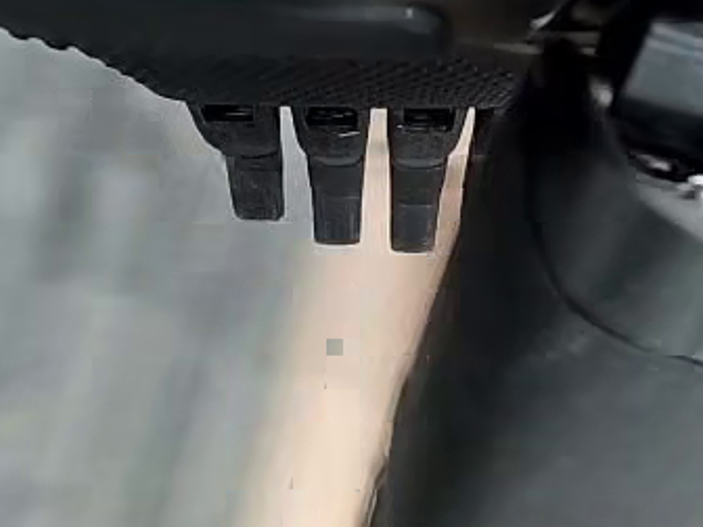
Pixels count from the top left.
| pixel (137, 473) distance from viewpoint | 26.3 in |
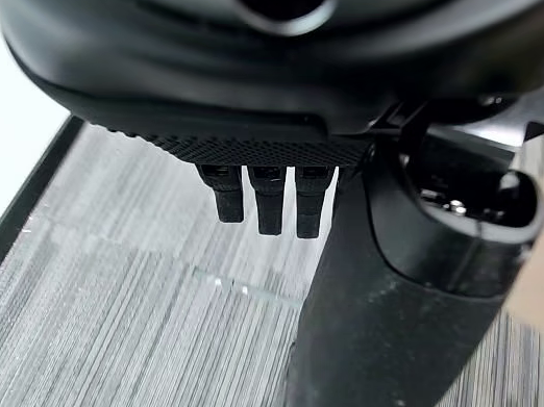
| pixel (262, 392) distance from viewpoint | 19.8 in |
